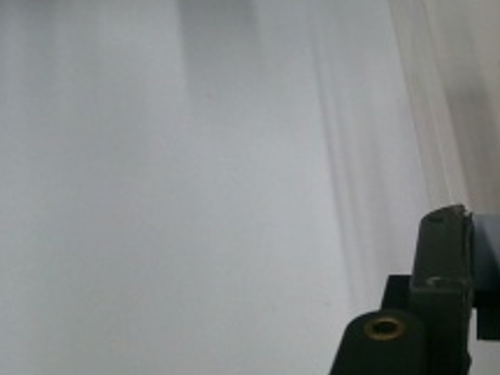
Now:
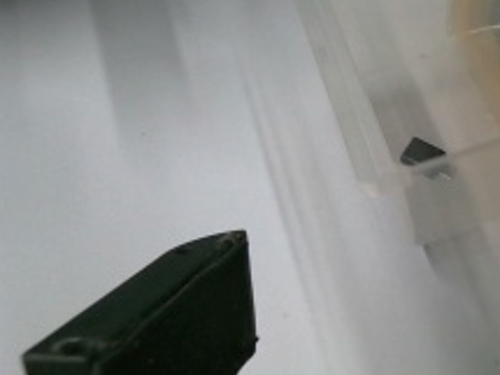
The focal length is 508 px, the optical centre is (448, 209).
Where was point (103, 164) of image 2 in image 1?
[170, 120]
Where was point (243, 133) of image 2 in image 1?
[307, 110]
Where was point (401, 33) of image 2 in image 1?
[483, 40]
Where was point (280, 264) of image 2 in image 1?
[328, 251]
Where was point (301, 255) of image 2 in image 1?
[349, 245]
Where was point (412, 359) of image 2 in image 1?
hidden
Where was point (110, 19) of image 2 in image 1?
out of view
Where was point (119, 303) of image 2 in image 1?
on the gripper
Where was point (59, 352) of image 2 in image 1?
on the gripper
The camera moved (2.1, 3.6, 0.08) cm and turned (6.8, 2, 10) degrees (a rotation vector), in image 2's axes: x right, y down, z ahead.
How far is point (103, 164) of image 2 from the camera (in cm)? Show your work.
Match in image 1: (170, 120)
Lens distortion: small
Without the rotation = (170, 120) rotated by (-6.8, -2, -10) degrees = (143, 231)
Disparity in y = 231 − 164 = 67 px
Pixels from centre = 231 − 209 = 22 px
Depth = (focal length × move down − pixels from centre × move ahead) ÷ disparity = (508 × 3.6 − 22 × 0.08) ÷ 67 = (1828.8 − 1.76) ÷ 67 = 1827.04 ÷ 67 = 27.3 cm
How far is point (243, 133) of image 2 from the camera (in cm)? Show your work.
Match in image 1: (307, 110)
Lens distortion: small
Without the rotation = (307, 110) rotated by (-6.8, -2, -10) degrees = (280, 198)
Disparity in y = 198 − 133 = 65 px
Pixels from centre = 198 − 209 = -11 px
Depth = (focal length × move down − pixels from centre × move ahead) ÷ disparity = (508 × 3.6 − (-11) × 0.08) ÷ 65 = (1828.8 − (-0.88)) ÷ 65 = 1829.68 ÷ 65 = 28.1 cm
